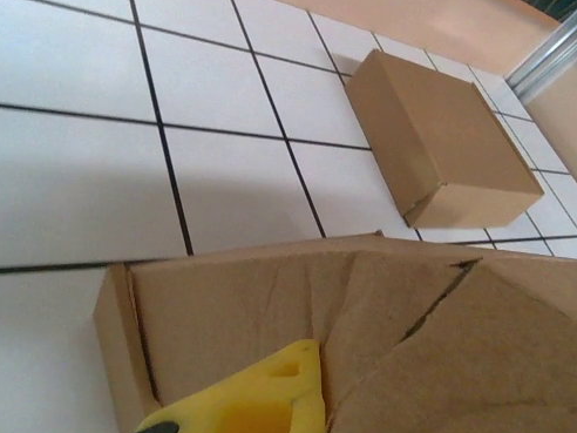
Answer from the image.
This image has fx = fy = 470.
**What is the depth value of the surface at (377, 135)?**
It's roughly 40.9 centimeters from the lens.

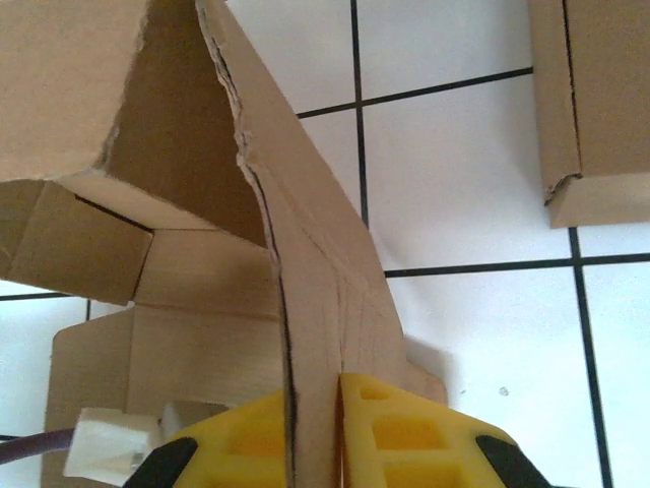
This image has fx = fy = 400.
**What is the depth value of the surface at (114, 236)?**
It's roughly 24.0 centimeters from the lens.

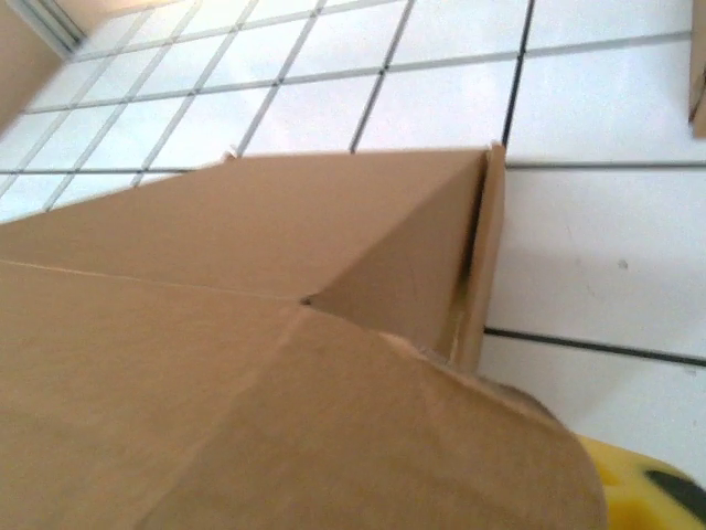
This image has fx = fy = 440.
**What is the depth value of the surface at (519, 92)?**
It's roughly 27.4 centimeters from the lens.

